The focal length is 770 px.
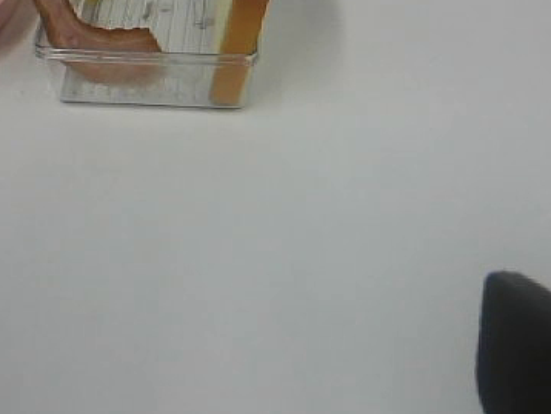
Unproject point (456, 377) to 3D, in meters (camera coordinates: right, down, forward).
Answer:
(0.083, 0.079, 0.379)

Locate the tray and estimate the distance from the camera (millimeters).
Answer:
(154, 79), 448 millimeters

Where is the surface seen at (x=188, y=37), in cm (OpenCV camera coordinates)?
(-5.8, -11.4, 50.8)

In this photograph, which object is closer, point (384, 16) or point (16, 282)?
point (16, 282)

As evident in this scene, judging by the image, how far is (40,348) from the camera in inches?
14.67

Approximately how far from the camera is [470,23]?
52.9 cm

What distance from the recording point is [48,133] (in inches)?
17.84

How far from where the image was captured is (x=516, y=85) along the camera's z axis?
49.7 centimetres

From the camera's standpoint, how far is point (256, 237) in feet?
1.373

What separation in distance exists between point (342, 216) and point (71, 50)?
0.595 ft

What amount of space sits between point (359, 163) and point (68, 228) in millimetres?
170

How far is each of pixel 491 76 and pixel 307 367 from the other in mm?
236

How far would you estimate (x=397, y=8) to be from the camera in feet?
1.757

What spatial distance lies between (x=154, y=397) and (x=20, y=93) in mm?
219

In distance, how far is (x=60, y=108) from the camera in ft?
1.526

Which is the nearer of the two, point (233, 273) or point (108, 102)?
point (233, 273)

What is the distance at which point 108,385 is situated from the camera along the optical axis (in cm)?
36.4

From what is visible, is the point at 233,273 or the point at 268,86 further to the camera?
the point at 268,86
